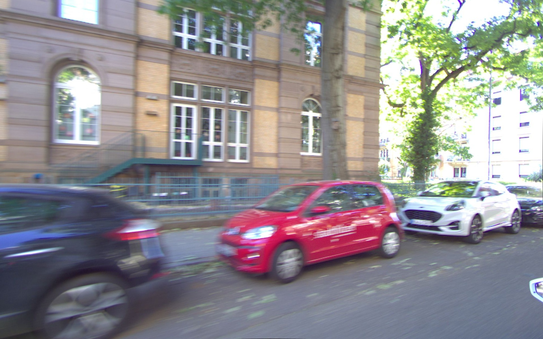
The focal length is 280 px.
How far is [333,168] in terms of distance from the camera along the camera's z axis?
10.5 meters

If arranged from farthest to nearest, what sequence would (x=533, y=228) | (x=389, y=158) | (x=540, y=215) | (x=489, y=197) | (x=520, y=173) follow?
1. (x=389, y=158)
2. (x=520, y=173)
3. (x=540, y=215)
4. (x=533, y=228)
5. (x=489, y=197)

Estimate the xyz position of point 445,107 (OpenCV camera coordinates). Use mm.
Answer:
(13519, -4804, 21835)

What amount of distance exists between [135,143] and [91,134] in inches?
70.2

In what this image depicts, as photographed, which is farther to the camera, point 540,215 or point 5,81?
point 5,81

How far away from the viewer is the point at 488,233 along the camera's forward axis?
25.4 ft

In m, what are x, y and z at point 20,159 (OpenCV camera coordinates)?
(-9.08, -0.41, 9.98)

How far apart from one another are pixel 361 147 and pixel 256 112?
666 centimetres

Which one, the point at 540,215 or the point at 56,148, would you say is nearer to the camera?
the point at 540,215

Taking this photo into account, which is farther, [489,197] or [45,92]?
[45,92]

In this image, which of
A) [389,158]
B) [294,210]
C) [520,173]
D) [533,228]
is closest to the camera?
[294,210]

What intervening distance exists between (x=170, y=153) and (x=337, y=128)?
24.4 ft

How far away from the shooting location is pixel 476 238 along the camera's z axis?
675 centimetres

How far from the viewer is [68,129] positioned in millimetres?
11000

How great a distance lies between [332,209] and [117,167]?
28.4 ft

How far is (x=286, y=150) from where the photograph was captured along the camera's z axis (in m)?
14.1

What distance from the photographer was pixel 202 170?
12.8 metres

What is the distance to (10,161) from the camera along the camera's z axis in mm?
9875

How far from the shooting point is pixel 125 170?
441 inches

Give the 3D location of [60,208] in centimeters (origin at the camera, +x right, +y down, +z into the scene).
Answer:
(-202, 34, 263)

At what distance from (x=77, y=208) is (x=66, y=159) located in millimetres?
10145

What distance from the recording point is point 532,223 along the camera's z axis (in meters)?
9.60

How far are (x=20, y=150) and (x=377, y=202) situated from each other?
12.1 metres
